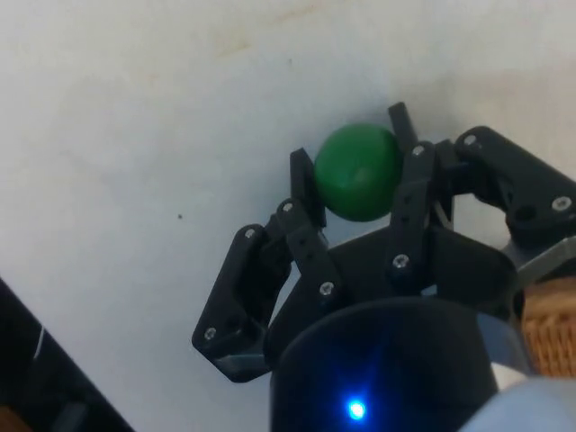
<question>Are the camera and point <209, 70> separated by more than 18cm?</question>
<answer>yes</answer>
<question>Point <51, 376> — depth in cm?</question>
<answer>around 166.9cm</answer>
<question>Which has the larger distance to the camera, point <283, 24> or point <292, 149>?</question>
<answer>point <292, 149></answer>
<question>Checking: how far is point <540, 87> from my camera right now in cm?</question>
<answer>around 25.0cm</answer>
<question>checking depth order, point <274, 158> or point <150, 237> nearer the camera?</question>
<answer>point <274, 158></answer>
